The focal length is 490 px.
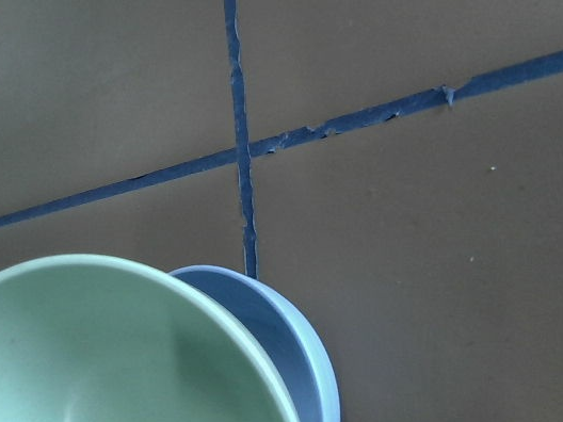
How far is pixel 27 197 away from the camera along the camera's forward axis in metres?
0.44

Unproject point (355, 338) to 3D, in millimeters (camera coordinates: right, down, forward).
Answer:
(39, 67, 263)

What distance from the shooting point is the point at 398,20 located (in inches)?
10.67

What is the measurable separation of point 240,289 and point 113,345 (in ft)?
0.23

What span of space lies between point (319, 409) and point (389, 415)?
55 mm

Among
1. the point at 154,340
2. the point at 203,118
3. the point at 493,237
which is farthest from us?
the point at 203,118

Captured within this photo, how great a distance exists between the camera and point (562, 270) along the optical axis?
0.22m

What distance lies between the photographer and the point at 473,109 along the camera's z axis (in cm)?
24.5

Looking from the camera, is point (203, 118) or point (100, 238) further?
point (100, 238)

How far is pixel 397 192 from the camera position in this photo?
0.26 metres

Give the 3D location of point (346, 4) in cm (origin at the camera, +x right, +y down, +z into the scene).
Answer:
(3.8, -12.1, 28.9)

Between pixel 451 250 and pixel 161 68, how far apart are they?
0.807ft

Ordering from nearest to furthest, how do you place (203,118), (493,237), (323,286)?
(493,237) < (323,286) < (203,118)

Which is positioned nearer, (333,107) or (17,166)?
(333,107)

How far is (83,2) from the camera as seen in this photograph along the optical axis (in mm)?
429

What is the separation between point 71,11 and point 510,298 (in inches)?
16.62

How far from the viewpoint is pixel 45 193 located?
425mm

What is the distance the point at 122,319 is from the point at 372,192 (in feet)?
0.48

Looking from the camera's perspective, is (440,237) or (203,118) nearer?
(440,237)

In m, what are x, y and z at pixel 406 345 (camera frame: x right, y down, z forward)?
(0.062, 0.067, 0.248)

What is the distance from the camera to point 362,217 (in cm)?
26.9

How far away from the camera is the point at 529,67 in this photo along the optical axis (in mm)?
234

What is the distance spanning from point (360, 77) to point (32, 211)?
1.040ft
